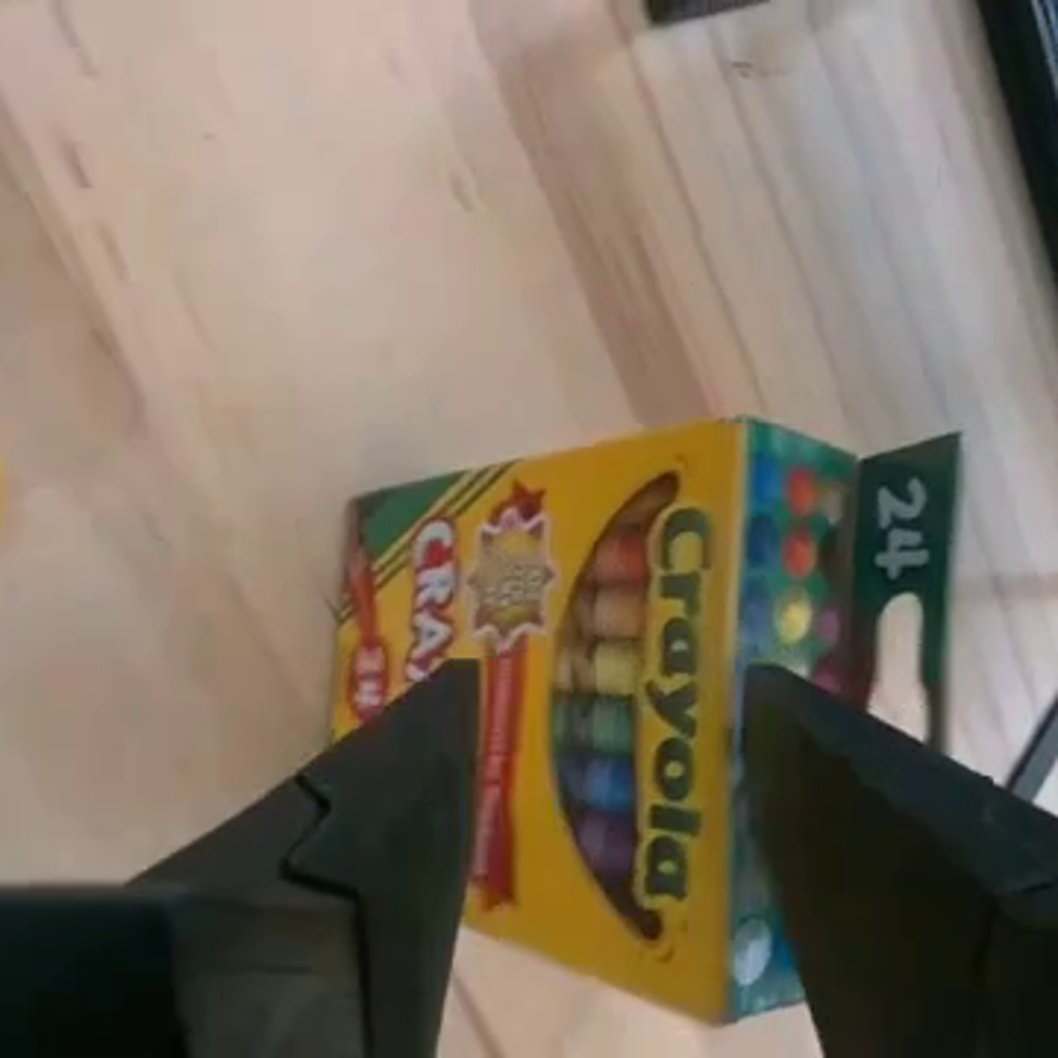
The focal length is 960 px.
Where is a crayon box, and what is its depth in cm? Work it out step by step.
Position in the image: (621, 568)
Endpoints: (608, 979), (658, 432)
Apparent span = sqrt((658 - 608)^2 + (979 - 432)^2) = 549 px
Real span: about 7.0 cm
Depth = focal length * real span / apparent span = 960 * 7.0 / 549 = 12.2 cm
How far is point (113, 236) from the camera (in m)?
0.164
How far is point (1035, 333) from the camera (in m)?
0.400
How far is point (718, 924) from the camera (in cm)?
10.7
